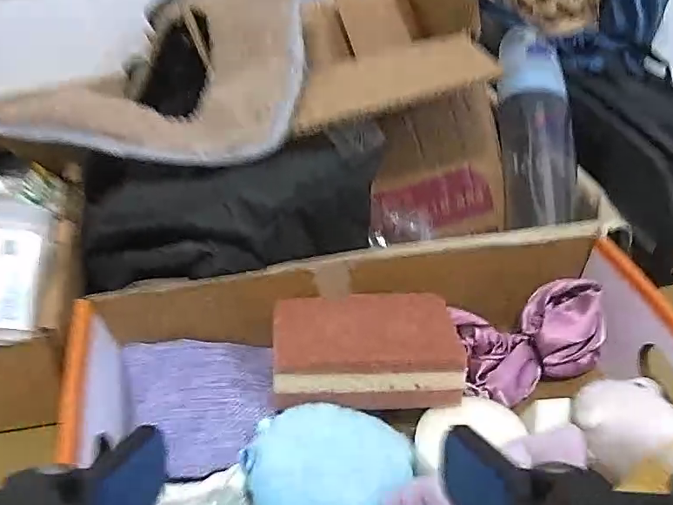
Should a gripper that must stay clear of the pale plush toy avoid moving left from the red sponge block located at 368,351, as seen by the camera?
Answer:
no
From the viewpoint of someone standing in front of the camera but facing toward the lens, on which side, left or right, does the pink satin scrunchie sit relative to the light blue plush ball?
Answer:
left
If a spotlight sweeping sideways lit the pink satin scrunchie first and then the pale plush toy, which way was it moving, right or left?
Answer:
right
